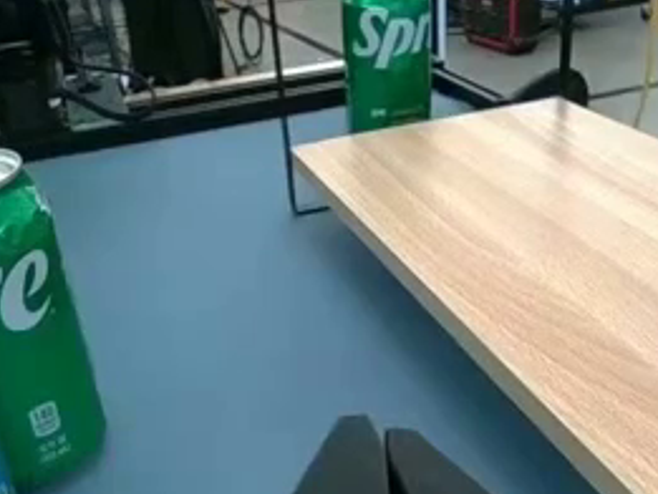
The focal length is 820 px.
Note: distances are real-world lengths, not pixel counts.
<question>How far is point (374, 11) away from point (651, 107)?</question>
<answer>244.4 cm</answer>
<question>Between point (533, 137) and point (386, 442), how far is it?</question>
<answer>39.2 cm</answer>
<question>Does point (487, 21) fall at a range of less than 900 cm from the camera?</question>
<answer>yes</answer>
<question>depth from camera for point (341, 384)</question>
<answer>34.6 cm</answer>
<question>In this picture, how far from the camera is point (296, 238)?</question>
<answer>49.9 cm</answer>
